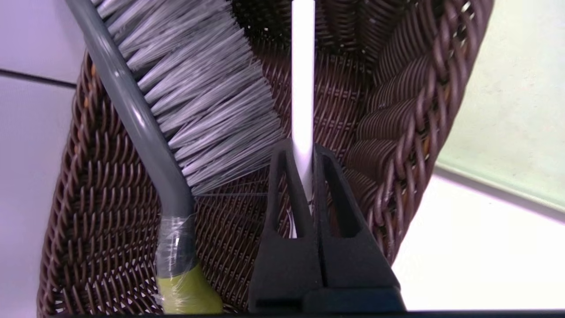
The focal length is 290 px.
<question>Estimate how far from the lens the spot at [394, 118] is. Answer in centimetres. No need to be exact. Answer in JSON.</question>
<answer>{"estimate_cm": 13}</answer>
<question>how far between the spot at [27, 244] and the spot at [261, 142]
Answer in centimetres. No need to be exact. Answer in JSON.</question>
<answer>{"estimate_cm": 19}</answer>
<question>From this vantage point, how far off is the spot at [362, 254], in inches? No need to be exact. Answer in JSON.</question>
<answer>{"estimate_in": 3}</answer>
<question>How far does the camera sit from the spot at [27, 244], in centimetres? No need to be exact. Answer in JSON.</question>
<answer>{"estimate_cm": 20}</answer>
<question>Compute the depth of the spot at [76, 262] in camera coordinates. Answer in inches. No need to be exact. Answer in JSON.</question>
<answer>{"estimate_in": 8}</answer>
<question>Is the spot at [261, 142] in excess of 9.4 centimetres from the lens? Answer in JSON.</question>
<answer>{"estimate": true}</answer>
